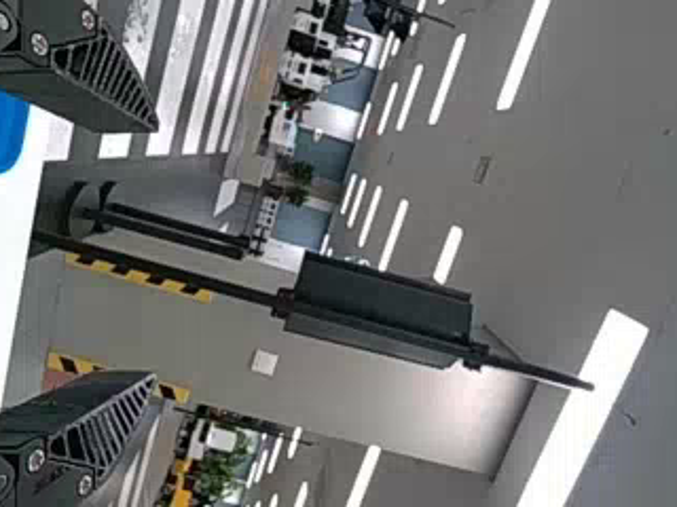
depth of point column 527, row 248
10.4 ft
Let me know the depth of point column 616, row 482.
6.3 ft
Which of point column 525, row 315 or point column 47, row 271 is the shorter distance from the camera?
point column 47, row 271
Less than 20 ft between the lens and point column 589, row 210? Yes or no?
yes
